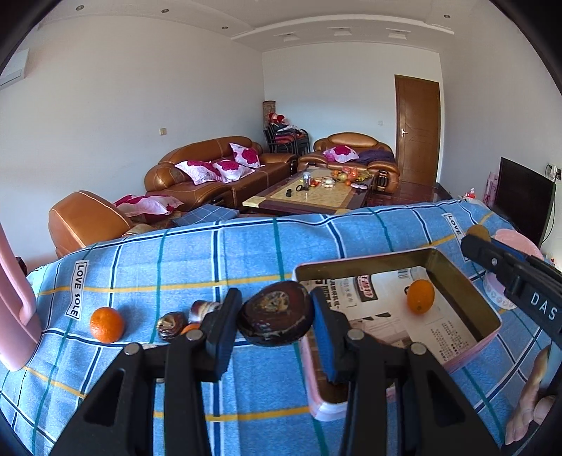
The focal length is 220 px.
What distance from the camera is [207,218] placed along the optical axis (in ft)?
4.230

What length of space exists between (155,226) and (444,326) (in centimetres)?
133.2

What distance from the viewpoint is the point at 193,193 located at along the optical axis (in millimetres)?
1772

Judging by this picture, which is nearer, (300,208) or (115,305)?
(115,305)

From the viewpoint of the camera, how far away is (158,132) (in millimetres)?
2070

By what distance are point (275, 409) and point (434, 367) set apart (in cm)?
13.6

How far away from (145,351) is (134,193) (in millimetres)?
2512

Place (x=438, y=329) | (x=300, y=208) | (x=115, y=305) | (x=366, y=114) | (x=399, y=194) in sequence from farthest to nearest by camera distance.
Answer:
1. (x=366, y=114)
2. (x=399, y=194)
3. (x=300, y=208)
4. (x=115, y=305)
5. (x=438, y=329)

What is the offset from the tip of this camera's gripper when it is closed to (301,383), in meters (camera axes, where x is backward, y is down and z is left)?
(-0.025, 0.089, -0.024)

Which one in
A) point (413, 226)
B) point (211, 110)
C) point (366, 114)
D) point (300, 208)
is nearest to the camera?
point (413, 226)

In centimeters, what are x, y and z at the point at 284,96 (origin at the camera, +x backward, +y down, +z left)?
(-364.7, -289.9, -19.5)

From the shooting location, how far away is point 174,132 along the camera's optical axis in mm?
2262

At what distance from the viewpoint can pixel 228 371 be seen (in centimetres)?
16.6

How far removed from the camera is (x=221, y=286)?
0.248 m

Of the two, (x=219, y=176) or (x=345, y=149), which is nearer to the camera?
(x=219, y=176)

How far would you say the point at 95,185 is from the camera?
1527mm

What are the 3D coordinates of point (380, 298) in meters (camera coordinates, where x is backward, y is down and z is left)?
(-0.227, 0.069, -0.126)

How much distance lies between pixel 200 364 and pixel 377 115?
4.344 m

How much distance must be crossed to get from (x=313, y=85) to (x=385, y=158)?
205.5 centimetres

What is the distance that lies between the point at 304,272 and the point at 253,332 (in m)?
0.146

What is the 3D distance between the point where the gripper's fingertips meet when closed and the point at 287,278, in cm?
12.5

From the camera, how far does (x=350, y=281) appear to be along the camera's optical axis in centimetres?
24.4

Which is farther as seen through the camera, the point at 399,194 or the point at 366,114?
the point at 366,114

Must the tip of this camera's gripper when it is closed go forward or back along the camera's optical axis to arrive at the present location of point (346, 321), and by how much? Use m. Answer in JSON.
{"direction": "back", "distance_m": 0.044}

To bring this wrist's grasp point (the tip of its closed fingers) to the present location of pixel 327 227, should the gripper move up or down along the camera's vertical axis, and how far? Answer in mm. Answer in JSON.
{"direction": "up", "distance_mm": 53}

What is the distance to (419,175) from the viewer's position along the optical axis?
10.996ft

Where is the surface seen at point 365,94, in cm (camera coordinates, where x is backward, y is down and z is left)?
(-305.3, -270.2, -169.1)
